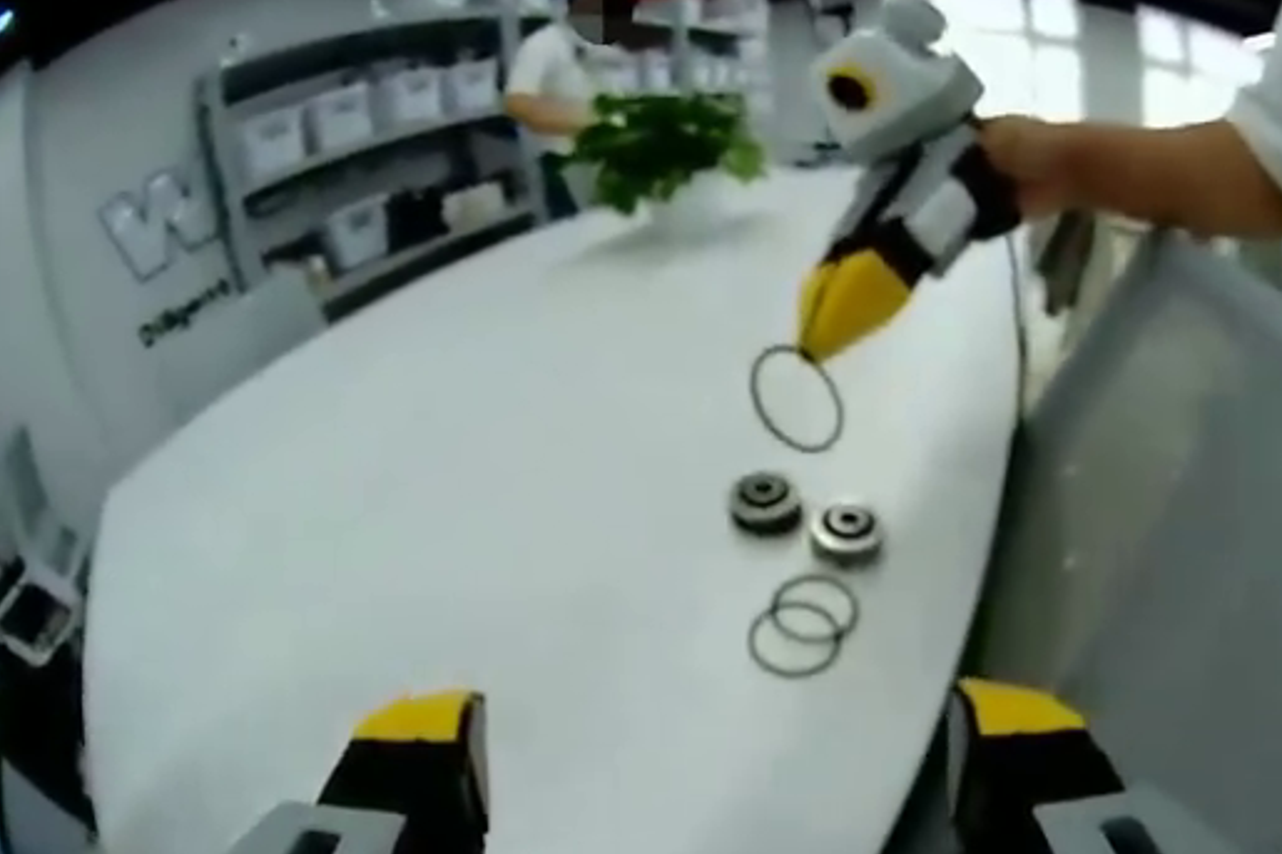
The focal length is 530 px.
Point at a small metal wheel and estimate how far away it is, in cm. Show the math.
Position in the image: (767, 509)
Edge pixels: (730, 504), (800, 504)
Apparent size = 800 − 730 = 70 px
Physical size ≈ 4.0 cm
Depth = focal length × physical size ÷ apparent size = 530 × 4.0 ÷ 70 = 30.3 cm
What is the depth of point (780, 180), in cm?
151.9
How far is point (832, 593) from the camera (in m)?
0.263
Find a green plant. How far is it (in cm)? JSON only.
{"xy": [645, 143], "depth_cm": 77.4}
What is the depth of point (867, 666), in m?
0.224
